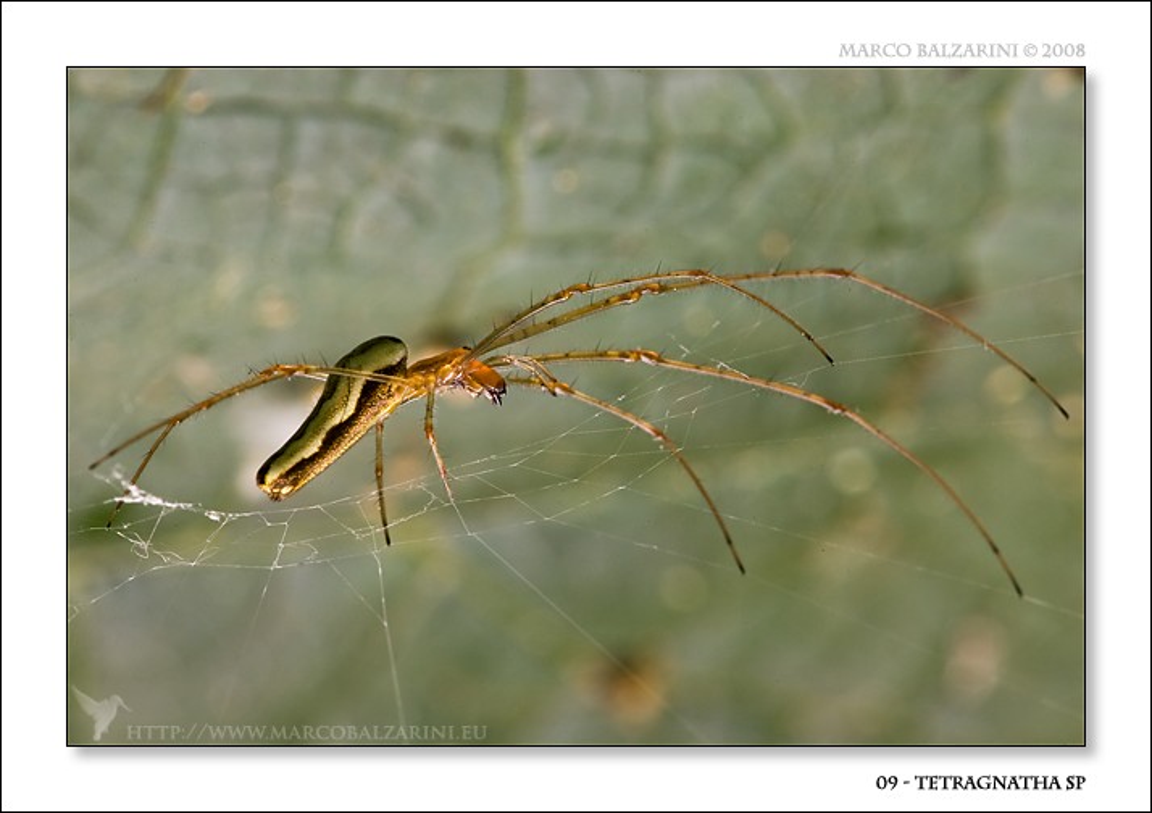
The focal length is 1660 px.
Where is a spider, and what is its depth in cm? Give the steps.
Pixel: (476, 373)
Edge pixels: (97, 462), (1009, 357)
Span in the image = sqrt((1009 - 97)^2 + (462 - 357)^2) = 918 px
True span: about 3.5 cm
Depth = focal length * true span / span in the image = 1660 * 3.5 / 918 = 6.3 cm
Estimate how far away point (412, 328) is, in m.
0.072
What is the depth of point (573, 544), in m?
0.071
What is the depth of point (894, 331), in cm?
7.2
